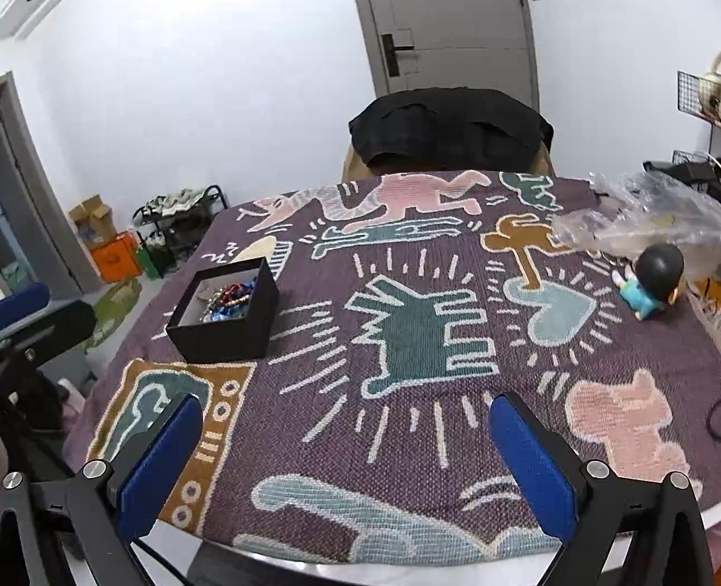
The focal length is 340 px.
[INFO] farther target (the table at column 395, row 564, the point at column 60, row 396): The point at column 60, row 396.
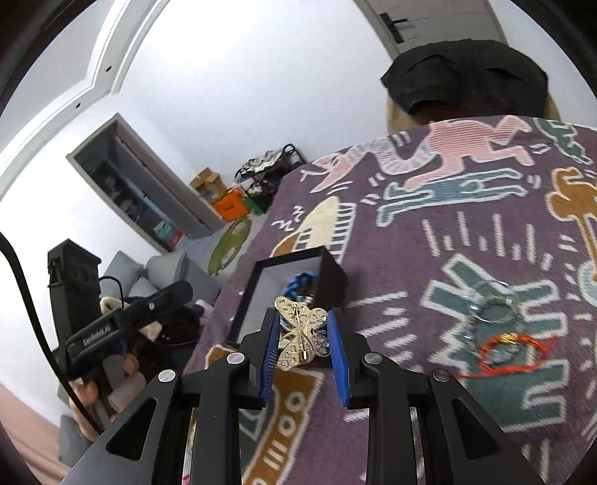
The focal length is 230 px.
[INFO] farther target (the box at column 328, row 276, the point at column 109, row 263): The point at column 109, row 263.
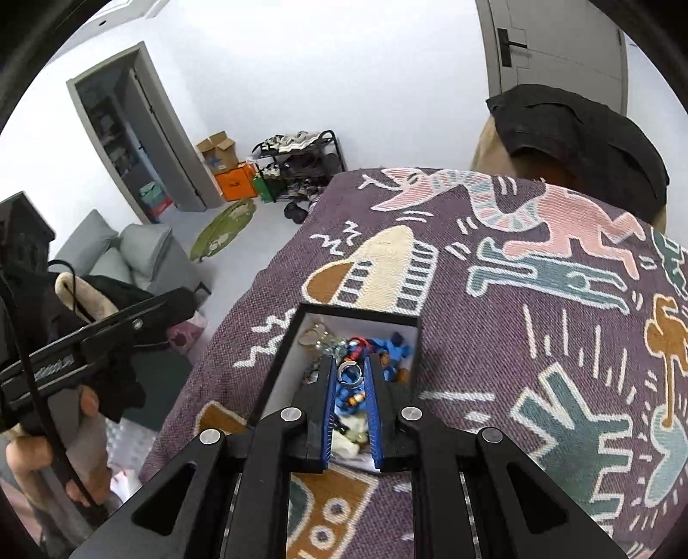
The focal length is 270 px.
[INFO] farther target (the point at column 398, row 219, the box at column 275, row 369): The point at column 398, row 219.
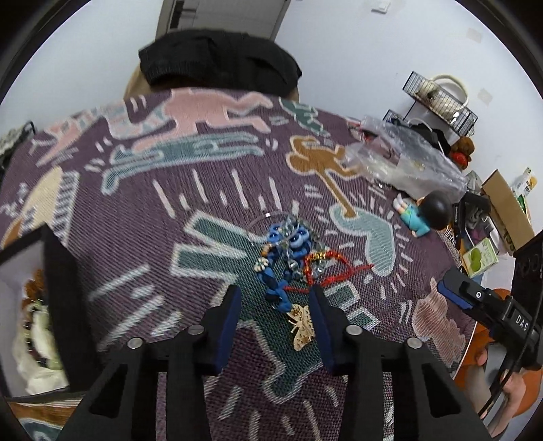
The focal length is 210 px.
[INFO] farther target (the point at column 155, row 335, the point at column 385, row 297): The point at column 385, row 297.
